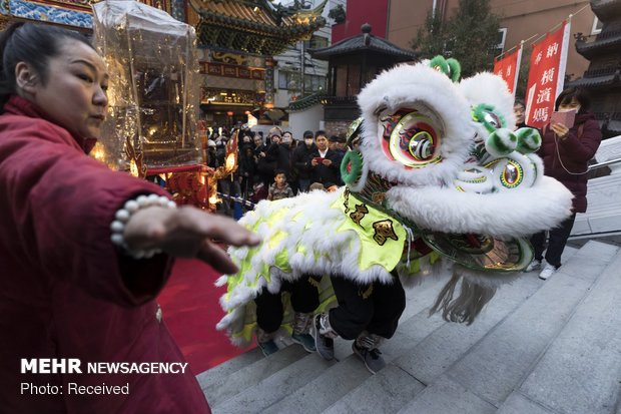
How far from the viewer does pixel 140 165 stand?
4168 millimetres

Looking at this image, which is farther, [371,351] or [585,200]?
[585,200]

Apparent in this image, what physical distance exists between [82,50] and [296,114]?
1496cm

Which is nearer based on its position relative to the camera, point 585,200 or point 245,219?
point 245,219

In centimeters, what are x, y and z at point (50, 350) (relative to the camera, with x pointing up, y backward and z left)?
(-35, -83, 63)

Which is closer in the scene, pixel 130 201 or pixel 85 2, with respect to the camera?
pixel 130 201

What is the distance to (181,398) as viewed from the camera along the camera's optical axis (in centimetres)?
96

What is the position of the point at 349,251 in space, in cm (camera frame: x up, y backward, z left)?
(-21, -158, -18)

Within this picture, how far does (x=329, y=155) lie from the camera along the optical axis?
5305 mm

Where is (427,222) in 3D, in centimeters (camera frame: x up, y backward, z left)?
(-6, -146, -50)

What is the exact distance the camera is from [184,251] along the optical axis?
1.58ft

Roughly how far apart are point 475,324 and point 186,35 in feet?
16.0

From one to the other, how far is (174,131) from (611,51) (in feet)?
38.9

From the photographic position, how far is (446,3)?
16.0 metres

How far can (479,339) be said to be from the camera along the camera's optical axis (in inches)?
91.4

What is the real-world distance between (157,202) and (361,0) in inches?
886

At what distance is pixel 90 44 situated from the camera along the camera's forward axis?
2.91 feet

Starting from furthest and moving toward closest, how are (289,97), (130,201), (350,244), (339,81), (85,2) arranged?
(289,97) → (339,81) → (85,2) → (350,244) → (130,201)

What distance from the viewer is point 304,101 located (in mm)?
15117

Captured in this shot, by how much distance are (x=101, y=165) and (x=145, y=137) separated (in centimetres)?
463

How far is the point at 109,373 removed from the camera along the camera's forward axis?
854 mm

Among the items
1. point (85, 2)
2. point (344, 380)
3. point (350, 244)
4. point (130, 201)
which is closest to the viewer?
point (130, 201)

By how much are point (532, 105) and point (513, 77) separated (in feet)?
3.62
